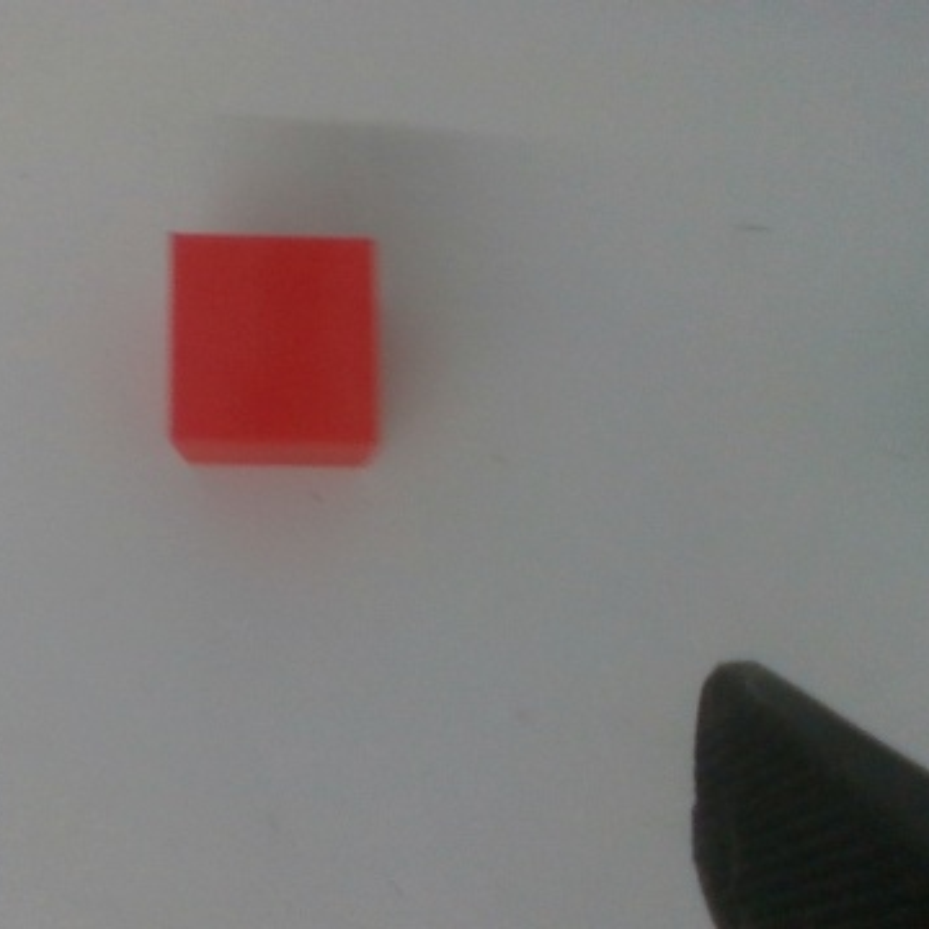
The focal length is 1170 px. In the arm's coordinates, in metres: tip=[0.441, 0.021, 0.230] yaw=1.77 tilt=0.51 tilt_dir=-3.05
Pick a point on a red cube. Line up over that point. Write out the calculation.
Red cube: pixel (272, 347)
Where the gripper would land: (288, 687)
Gap right in the picture ≈ -0.004 m
Gap up in the picture ≈ 0.082 m
Picture right, in the arm's axes = (cos(yaw), sin(yaw)) = (cos(1.77), sin(1.77)) = (-0.198, 0.980)
Picture up, in the arm's axes = (-sin(yaw), cos(yaw)) = (-0.980, -0.198)
Move = gap right × picture right + gap up × picture up = -0.004 × (-0.198, 0.980) + 0.082 × (-0.980, -0.198) = (-0.080, -0.020) m
Target = tip + move = (0.441, 0.021) + (-0.080, -0.020) = (0.361, 0.001) m
Length of the move = √((-0.080)² + (-0.020)²) = 0.082 m
Lined up before moving (within 0.02 m)? 0.082 ≥ 0.02, so no
